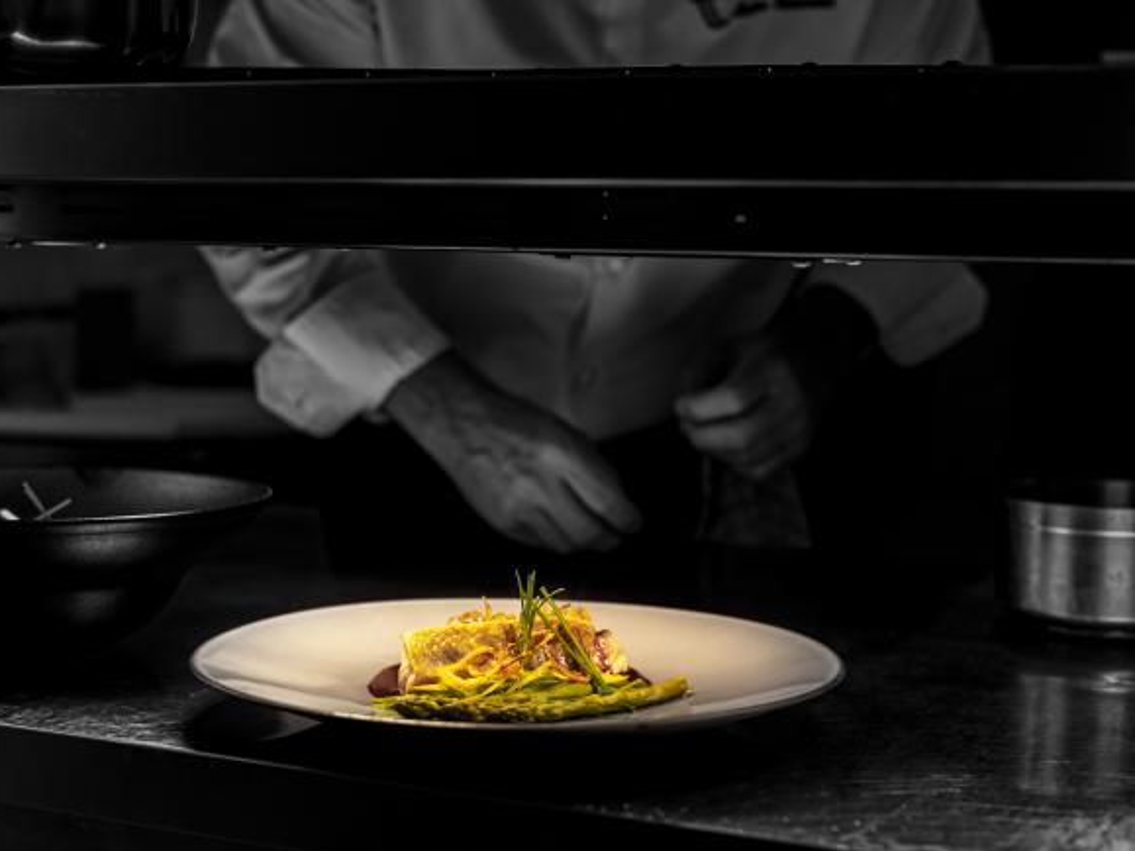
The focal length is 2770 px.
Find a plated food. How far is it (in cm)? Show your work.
Position in the image: (643, 632)
Edge pixels: (191, 661), (838, 673)
Size in the image = √((838 - 191)² + (673 - 661)²) = 647 px
Actual size ≈ 29.0 cm
Distance = focal length · actual size / size in the image = 2770 · 29.0 / 647 = 124.2 cm
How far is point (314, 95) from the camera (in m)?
1.134
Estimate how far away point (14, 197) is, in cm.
122.4
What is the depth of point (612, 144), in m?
1.092
